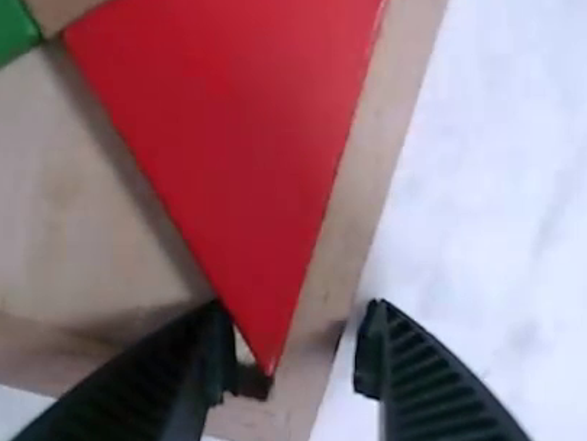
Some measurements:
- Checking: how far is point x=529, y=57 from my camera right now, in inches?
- 4.5 in
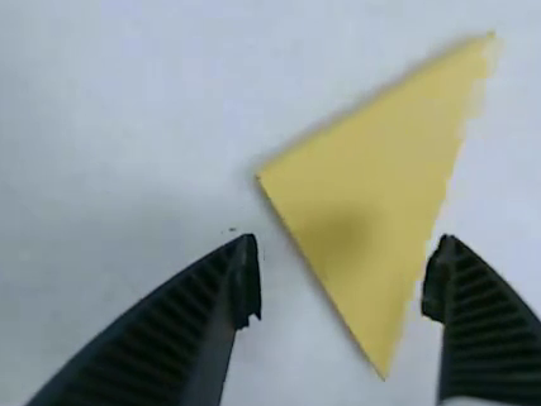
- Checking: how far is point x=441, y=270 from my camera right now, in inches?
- 4.7 in
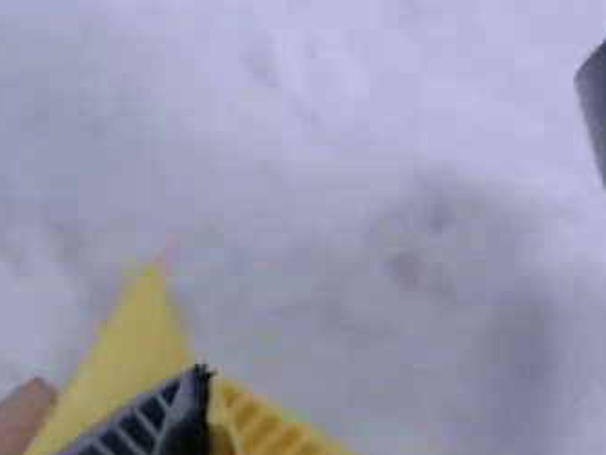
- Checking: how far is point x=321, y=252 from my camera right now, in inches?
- 6.1 in
